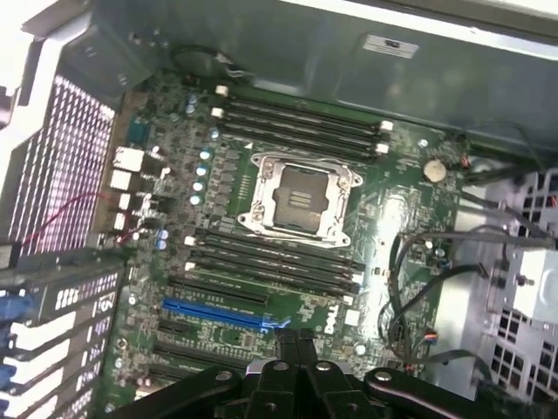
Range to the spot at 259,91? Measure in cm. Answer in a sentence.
It's roughly 32.0 centimetres from the lens.
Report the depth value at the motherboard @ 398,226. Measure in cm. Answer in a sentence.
Its depth is about 31.5 centimetres.
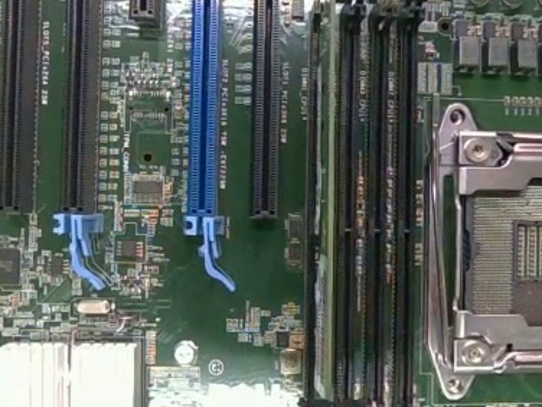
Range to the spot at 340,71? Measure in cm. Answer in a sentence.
It's roughly 19.7 centimetres from the lens.
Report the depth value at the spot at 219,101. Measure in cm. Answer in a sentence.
Its depth is about 19.7 centimetres.
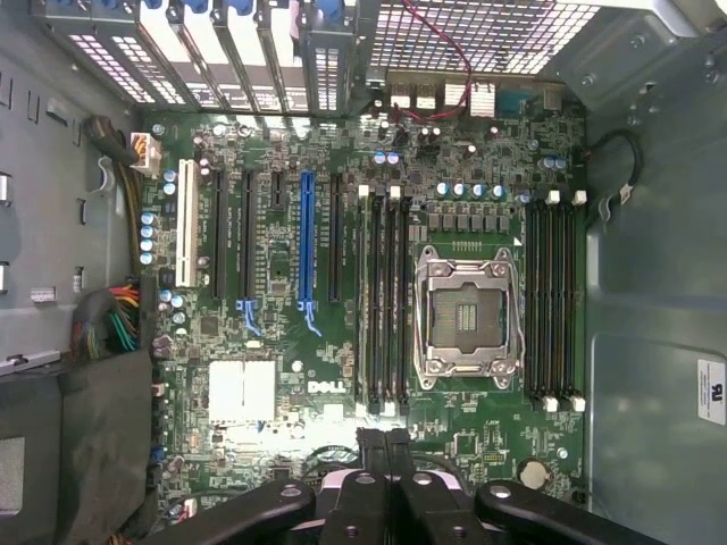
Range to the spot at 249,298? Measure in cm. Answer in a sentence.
It's roughly 31.5 centimetres from the lens.
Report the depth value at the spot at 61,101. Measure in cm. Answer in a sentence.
Its depth is about 23.2 centimetres.
